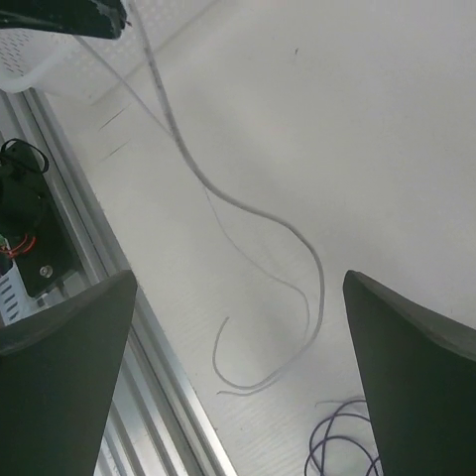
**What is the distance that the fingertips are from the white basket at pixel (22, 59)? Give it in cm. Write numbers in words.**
Forty-four centimetres

